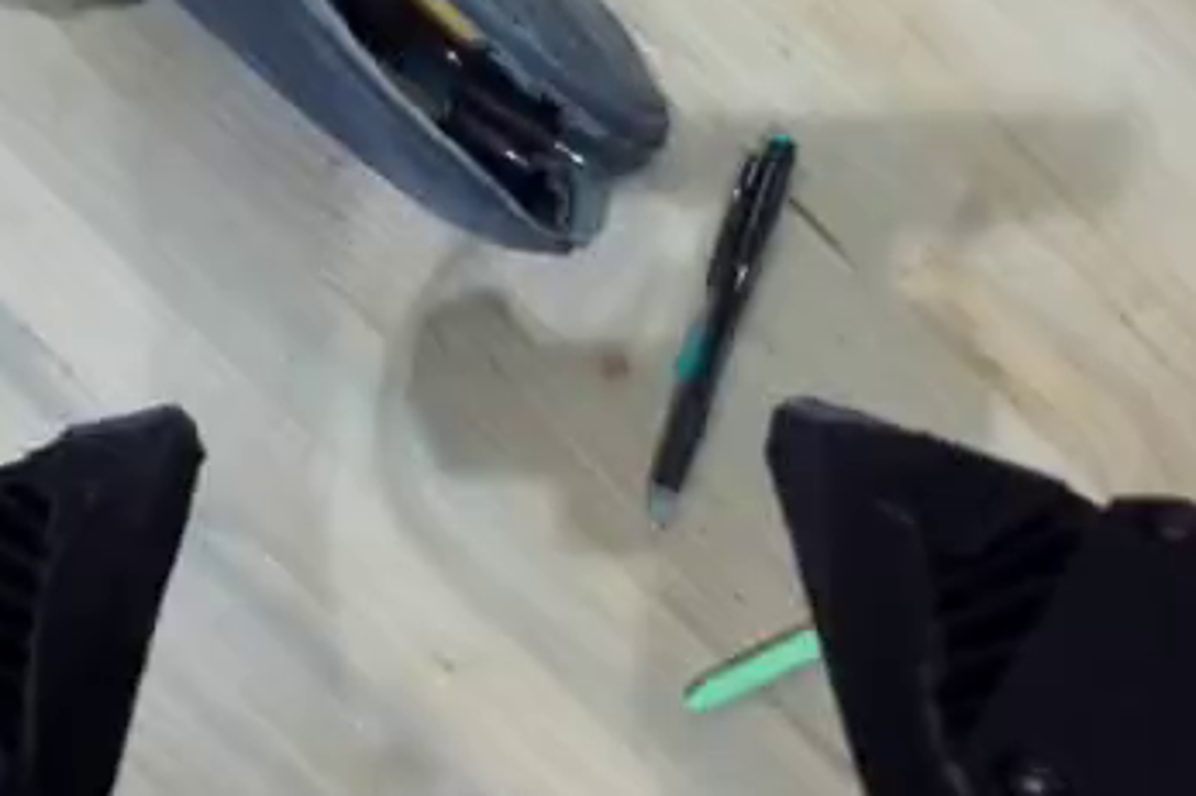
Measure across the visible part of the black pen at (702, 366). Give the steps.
Actual size ≈ 14.3 cm
Edge pixels: (651, 520), (780, 134)
Size in the image = √((780 − 651)² + (520 − 134)²) = 407 px
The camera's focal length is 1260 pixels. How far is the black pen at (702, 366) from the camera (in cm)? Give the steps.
Depth = focal length × actual size ÷ size in the image = 1260 × 14.3 ÷ 407 = 44.3 cm
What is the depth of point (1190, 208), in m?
0.42
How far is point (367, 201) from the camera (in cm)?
45.4
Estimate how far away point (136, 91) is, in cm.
46.0
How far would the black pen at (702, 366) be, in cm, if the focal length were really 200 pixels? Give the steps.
Depth = focal length × actual size ÷ size in the image = 200 × 14.3 ÷ 407 = 7.0 cm
